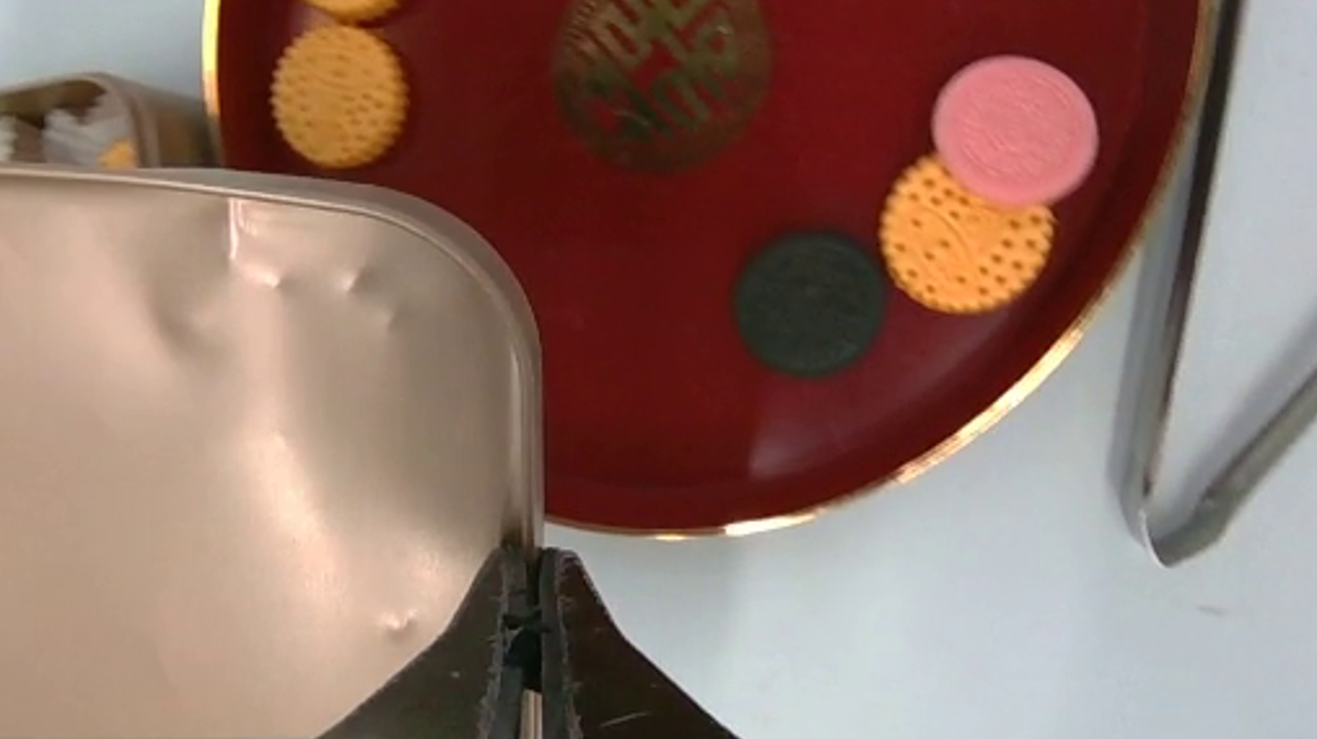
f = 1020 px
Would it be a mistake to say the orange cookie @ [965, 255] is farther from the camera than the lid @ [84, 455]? no
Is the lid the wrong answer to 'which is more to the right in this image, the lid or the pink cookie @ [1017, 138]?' yes
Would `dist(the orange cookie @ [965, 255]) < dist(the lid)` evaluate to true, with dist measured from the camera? no
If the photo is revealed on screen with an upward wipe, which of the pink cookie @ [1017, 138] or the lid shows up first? the lid
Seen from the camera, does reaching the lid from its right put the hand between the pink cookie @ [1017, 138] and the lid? yes
